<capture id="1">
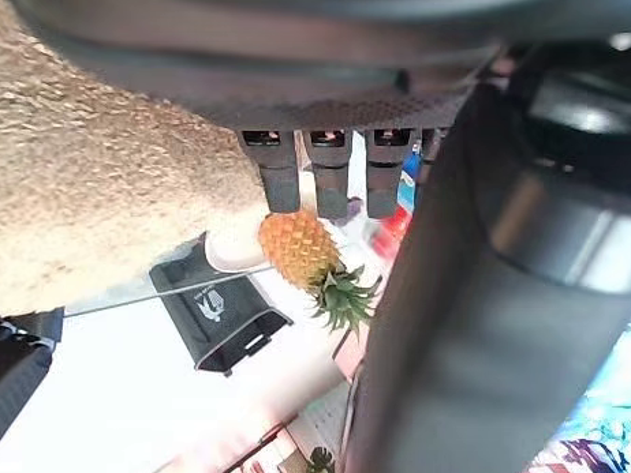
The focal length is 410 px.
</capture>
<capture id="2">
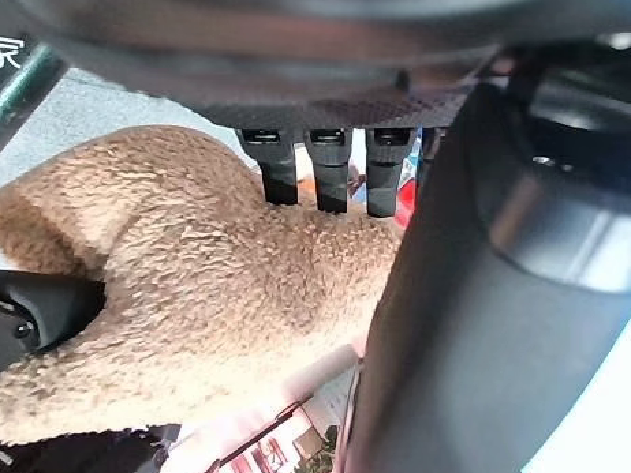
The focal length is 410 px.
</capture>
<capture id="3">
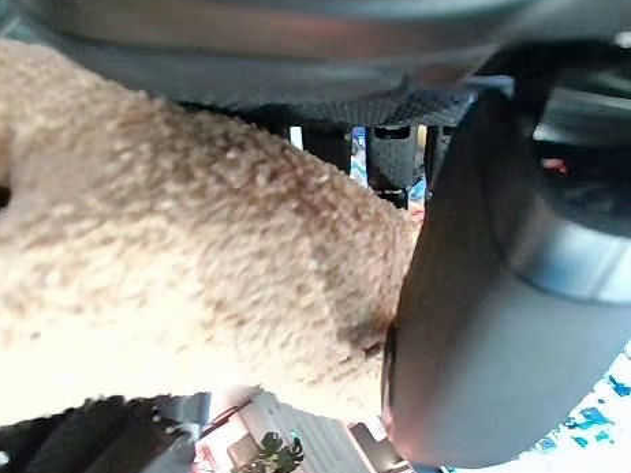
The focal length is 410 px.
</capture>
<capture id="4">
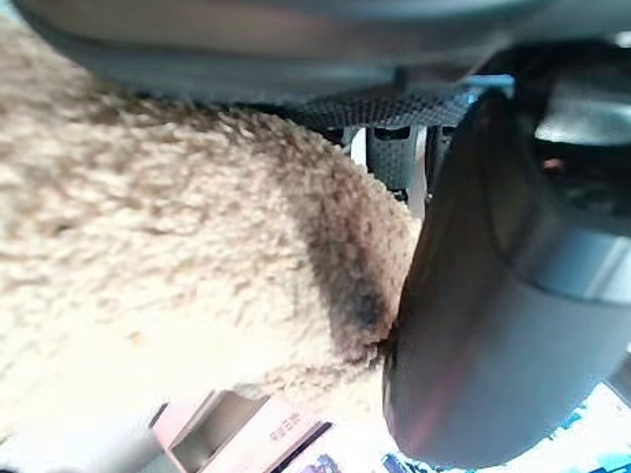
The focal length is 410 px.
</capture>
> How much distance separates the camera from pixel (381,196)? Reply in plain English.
Its depth is about 8.3 centimetres.
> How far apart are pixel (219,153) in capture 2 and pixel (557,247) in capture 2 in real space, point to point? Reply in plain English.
approx 11.9 centimetres
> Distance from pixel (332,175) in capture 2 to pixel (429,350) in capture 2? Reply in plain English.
Around 8.7 centimetres.
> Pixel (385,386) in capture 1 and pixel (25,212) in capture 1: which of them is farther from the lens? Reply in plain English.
I think pixel (25,212) in capture 1.
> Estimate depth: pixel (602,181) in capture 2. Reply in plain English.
The depth is 4.7 centimetres.
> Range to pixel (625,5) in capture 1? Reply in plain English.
It's roughly 4.2 centimetres from the lens.
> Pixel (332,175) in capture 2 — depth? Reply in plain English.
Close to 14.0 centimetres.
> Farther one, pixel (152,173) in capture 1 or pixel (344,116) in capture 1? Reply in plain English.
Pixel (152,173) in capture 1, it's more distant.
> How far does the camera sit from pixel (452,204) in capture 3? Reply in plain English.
Looks like 6.0 centimetres.
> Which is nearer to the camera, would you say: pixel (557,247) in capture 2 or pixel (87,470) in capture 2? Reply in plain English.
Pixel (557,247) in capture 2 is the nearer one.
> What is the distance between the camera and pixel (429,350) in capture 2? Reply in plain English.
6.2 centimetres from the camera.
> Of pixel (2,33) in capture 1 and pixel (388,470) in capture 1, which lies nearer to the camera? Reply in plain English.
The closer one is pixel (388,470) in capture 1.
